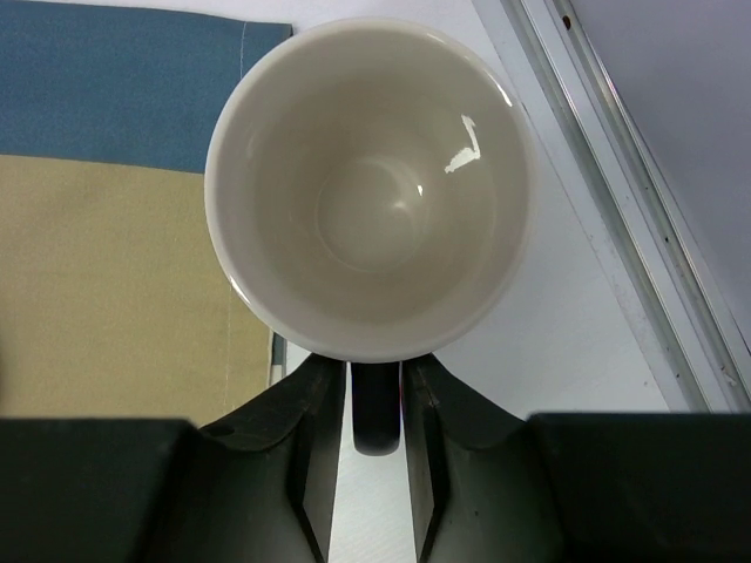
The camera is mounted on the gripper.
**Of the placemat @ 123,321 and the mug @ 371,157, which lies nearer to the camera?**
mug

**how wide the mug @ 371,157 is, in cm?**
8.3

